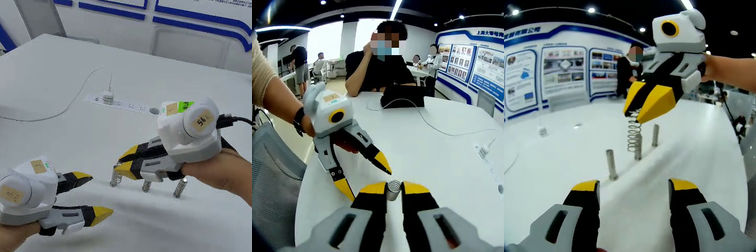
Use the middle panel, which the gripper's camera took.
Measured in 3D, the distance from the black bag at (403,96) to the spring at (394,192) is 464 millimetres.
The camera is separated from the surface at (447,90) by 2856 millimetres.
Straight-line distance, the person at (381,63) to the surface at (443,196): 723 millimetres.
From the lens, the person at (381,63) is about 620 millimetres away.
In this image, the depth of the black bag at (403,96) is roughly 504 millimetres.
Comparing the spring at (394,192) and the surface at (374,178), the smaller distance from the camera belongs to the spring at (394,192).
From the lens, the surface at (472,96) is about 1801 millimetres away.
